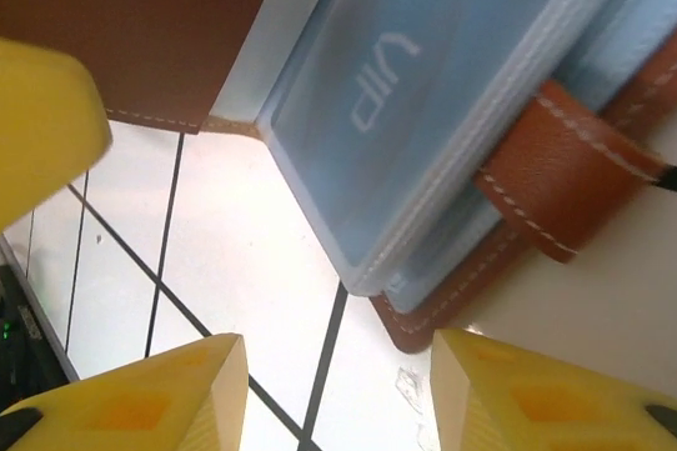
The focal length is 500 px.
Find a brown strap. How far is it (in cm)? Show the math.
Location: (560, 175)
Endpoints: (522, 235), (606, 123)
Apparent size = √((606 - 522)² + (235 - 123)²) = 140 px
Real size ≈ 2.2 cm
Distance from the camera = focal length · real size / apparent size = 500 · 2.2 / 140 = 7.9 cm
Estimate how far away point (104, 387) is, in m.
0.070
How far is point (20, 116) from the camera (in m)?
0.063
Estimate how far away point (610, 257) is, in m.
0.085
